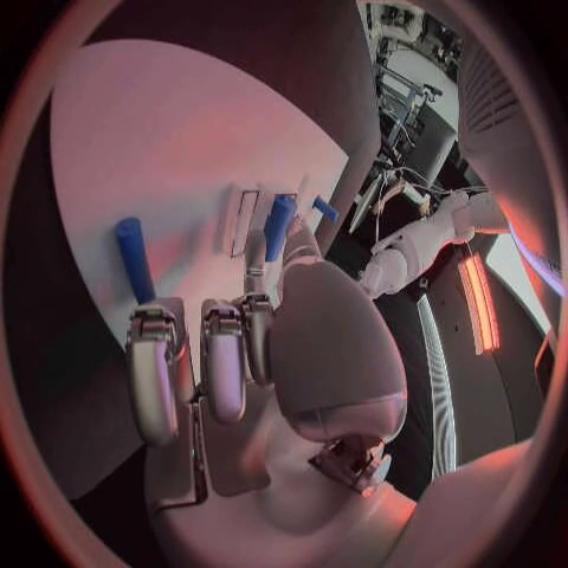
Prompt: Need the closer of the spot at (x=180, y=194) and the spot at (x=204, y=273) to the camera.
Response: the spot at (x=180, y=194)

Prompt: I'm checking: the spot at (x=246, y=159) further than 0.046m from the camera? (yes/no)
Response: yes

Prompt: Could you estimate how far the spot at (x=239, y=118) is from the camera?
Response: around 0.084m

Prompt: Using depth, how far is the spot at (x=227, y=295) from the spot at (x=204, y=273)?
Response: around 0.062m

